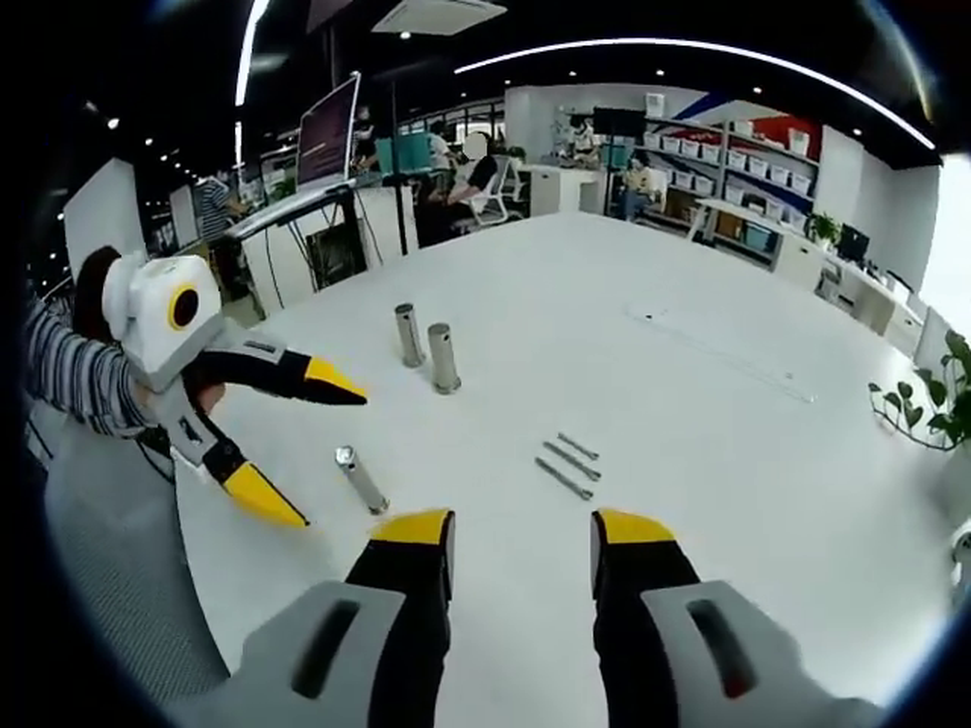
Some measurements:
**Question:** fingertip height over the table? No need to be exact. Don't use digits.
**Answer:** eight centimetres

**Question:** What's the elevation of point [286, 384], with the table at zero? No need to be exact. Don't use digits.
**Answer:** eight centimetres

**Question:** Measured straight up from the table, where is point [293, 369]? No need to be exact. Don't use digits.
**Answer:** nine centimetres

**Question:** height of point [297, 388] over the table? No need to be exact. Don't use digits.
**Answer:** eight centimetres

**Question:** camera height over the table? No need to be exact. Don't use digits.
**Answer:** twenty centimetres

